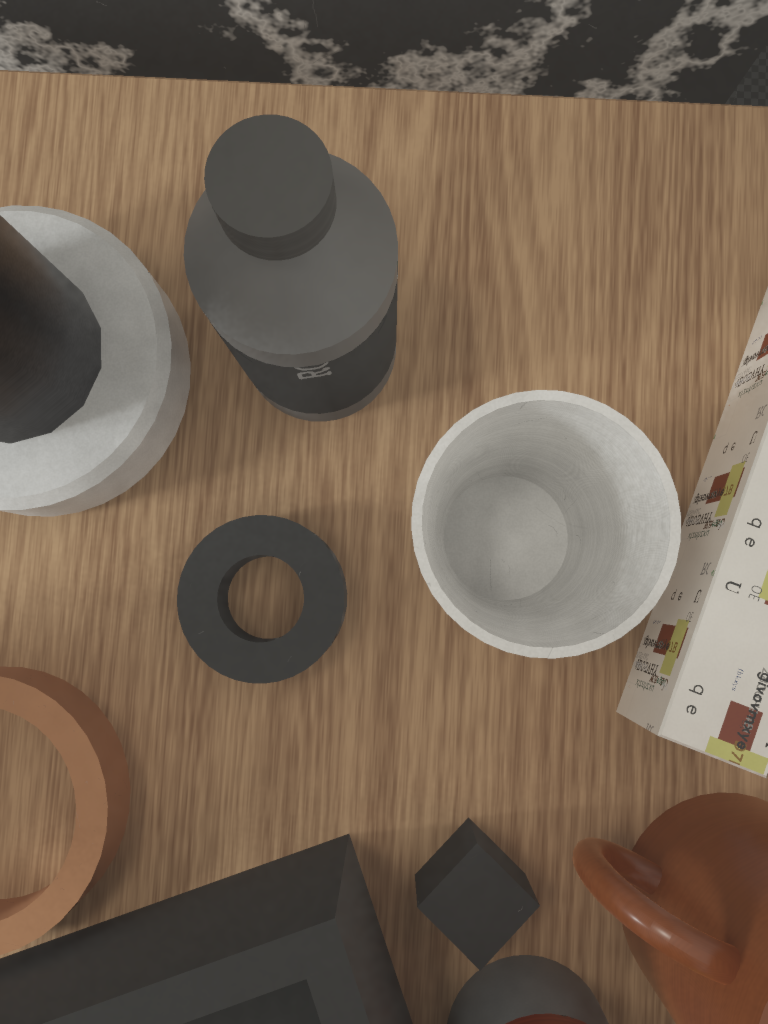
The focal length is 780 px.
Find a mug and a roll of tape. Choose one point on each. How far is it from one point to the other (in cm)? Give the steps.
Mug: at (704, 890), depth: about 23.8 cm
Roll of tape: at (216, 617), depth: about 28.5 cm
Gap in the image plane: about 17.7 cm
Depth gap = 28.5 - 23.8 = 4.7 cm
Distance = sqrt(gap in the image plane^2 + depth gap^2) = sqrt(17.7^2 + 4.7^2) = 18.3 cm
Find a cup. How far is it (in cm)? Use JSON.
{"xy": [546, 524], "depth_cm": 30.2}
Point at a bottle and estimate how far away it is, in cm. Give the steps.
Location: (296, 268)
Opposite edges: (185, 268), (397, 268)
Size in pixels = 397 - 185 = 212 px
Physical size: about 5.9 cm
Distance = focal length * physical size / size in pixels = 780 * 5.9 / 212 = 21.7 cm
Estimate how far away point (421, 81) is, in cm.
54.4
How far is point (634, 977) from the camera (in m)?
0.290
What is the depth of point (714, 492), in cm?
28.4
